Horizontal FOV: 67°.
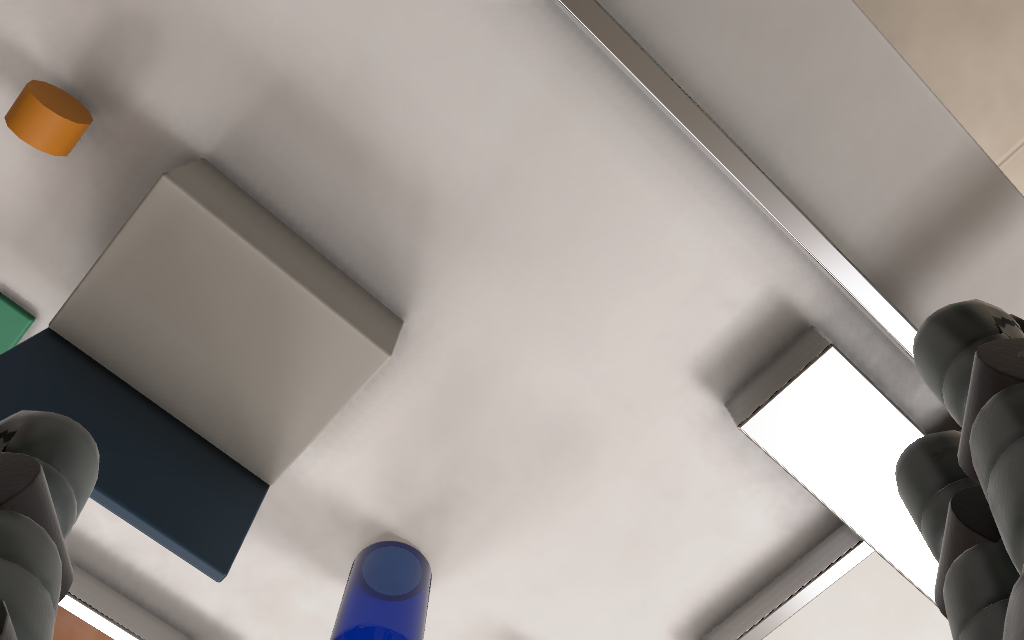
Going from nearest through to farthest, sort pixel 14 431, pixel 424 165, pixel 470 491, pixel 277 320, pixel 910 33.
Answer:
pixel 14 431
pixel 277 320
pixel 424 165
pixel 470 491
pixel 910 33

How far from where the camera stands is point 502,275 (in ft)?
1.639

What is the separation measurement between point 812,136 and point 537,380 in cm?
26.2

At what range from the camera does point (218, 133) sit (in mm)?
468

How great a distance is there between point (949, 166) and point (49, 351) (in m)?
0.602

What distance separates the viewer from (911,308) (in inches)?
23.39

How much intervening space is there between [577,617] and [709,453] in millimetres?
168

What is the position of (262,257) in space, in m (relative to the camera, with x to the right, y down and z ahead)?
(-0.140, -0.035, 0.432)

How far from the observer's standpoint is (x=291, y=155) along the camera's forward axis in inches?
18.60

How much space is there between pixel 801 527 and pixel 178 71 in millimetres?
519

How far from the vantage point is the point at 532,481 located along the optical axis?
0.552 m

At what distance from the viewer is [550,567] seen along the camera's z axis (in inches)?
22.75

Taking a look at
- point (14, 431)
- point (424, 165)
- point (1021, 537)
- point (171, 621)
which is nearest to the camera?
point (1021, 537)

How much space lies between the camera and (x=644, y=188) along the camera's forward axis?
481 millimetres

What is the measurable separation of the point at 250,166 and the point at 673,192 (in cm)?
26.2

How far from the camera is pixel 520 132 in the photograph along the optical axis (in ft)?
1.537

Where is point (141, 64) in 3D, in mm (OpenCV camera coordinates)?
(-217, -150, 454)

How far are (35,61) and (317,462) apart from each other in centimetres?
30.4

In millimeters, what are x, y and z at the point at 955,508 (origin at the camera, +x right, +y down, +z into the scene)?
(62, 26, 108)

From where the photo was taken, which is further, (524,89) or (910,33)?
(910,33)

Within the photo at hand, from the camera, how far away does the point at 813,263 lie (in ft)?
1.634

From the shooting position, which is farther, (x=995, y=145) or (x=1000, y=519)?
(x=995, y=145)

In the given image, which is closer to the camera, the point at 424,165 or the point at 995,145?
the point at 424,165
